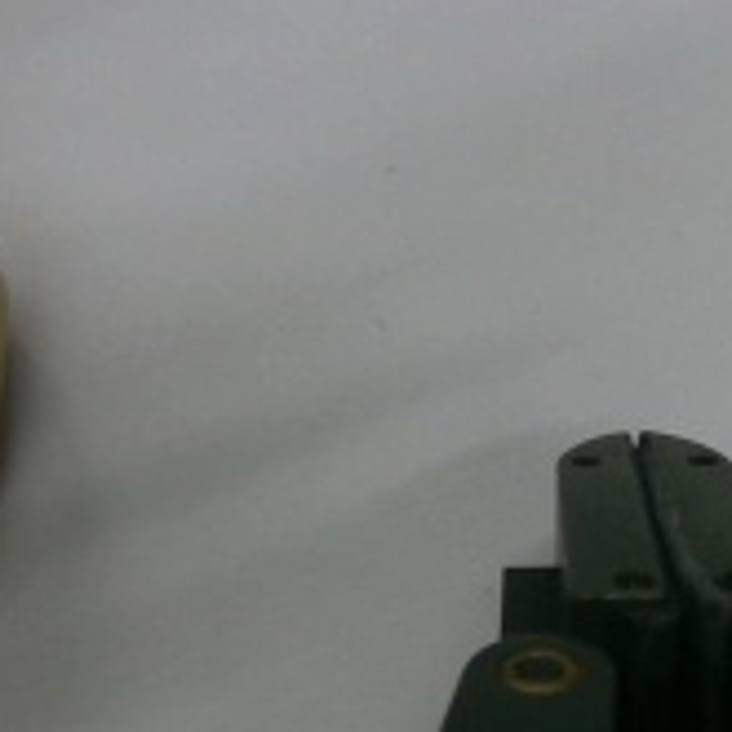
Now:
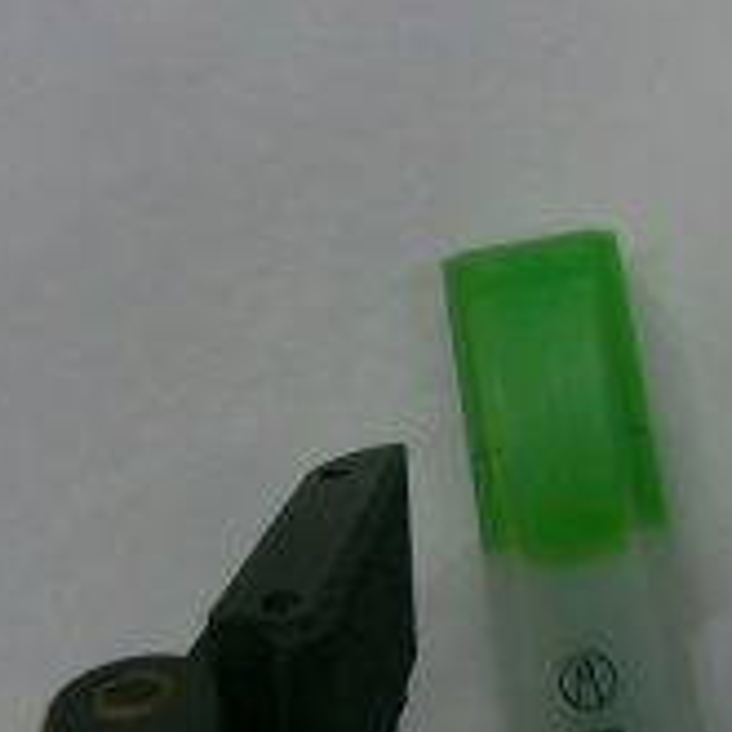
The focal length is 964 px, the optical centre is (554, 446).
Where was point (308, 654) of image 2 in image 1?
on the gripper
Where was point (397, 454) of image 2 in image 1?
on the gripper
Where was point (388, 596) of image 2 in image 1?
on the gripper
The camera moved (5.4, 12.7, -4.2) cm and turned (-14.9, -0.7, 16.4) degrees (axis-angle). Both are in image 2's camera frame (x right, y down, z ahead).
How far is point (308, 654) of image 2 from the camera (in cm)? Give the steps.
In image 1: it moves with the camera, so can't triangulate
Depth by eye ≈ 6.8 cm
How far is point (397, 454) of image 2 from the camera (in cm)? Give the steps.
In image 1: it moves with the camera, so can't triangulate
Depth by eye ≈ 9.8 cm
